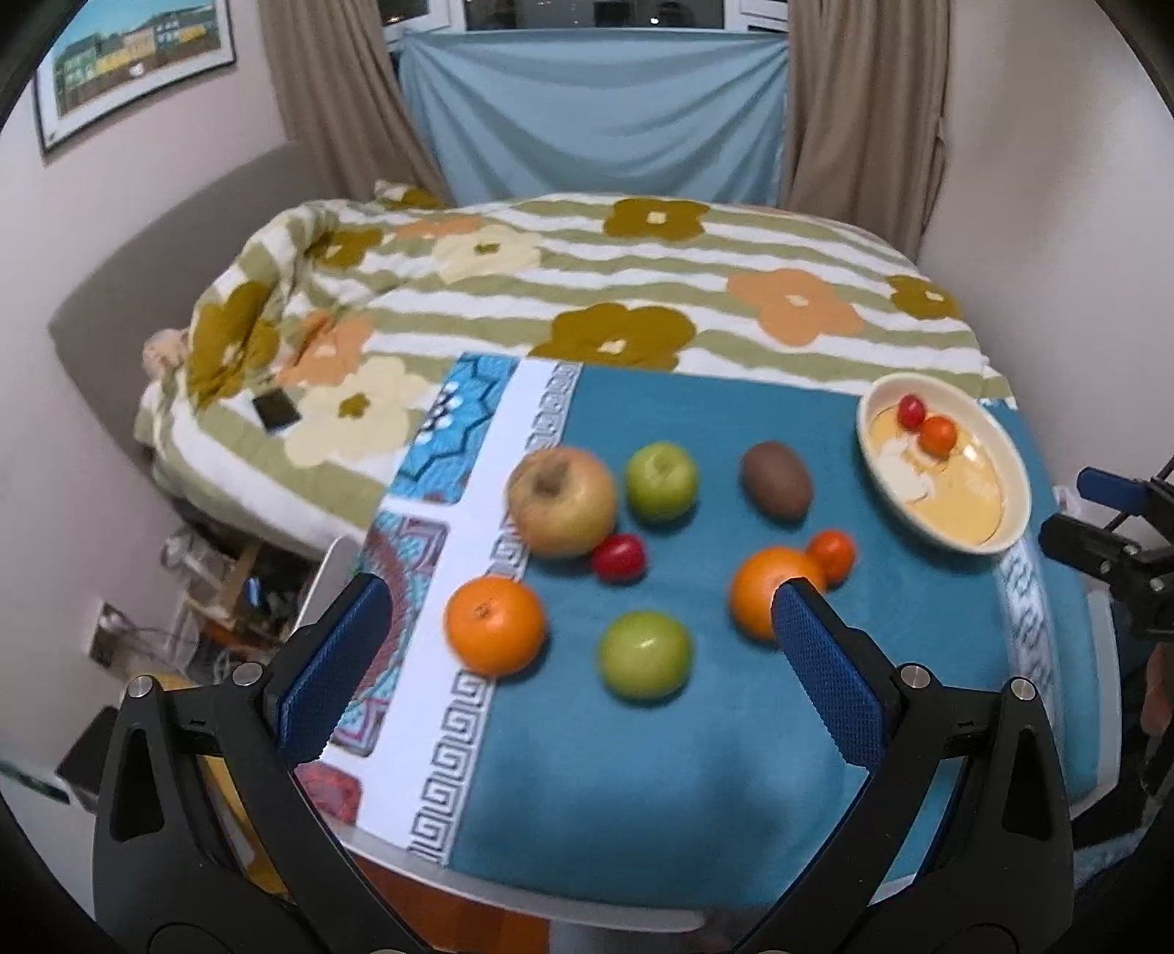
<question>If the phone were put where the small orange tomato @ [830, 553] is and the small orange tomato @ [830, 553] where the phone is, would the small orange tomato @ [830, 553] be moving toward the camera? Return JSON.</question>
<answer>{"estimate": "no"}</answer>
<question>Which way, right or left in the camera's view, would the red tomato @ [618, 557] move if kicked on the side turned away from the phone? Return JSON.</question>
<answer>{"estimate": "left"}</answer>
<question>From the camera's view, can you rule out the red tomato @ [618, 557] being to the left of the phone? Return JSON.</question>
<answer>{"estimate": "yes"}</answer>
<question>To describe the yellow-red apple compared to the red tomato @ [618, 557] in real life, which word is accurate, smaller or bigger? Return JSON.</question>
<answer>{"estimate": "bigger"}</answer>
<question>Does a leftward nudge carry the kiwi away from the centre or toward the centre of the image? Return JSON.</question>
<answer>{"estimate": "toward the centre"}</answer>
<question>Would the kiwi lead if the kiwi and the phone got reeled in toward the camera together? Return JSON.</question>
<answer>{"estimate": "yes"}</answer>
